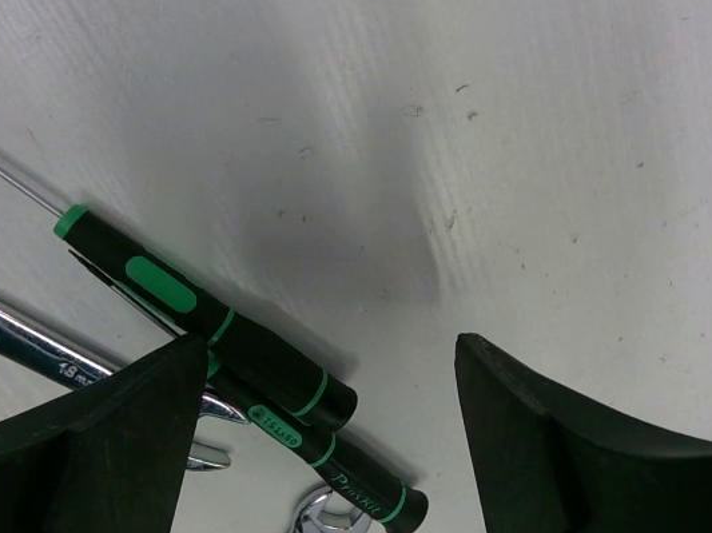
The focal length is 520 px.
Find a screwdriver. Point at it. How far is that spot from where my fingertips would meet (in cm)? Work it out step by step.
Where the fingertips would meet: at (328, 342), depth ~ 14.9 cm
Screwdriver: at (255, 351), depth ~ 15.0 cm
Forward = object depth - fingertip depth = 15.0 - 14.9 = 0.1 cm
Right of the fingertips ~ -2.1 cm
Down from the fingertips ~ 0.3 cm
Straight-line distance = sqrt(forward**2 + right**2 + down**2) = sqrt(0.1**2 + (-2.1)**2 + 0.3**2) = 2.1 cm
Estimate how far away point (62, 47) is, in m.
0.120
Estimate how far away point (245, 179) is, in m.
0.140
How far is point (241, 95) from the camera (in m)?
0.130
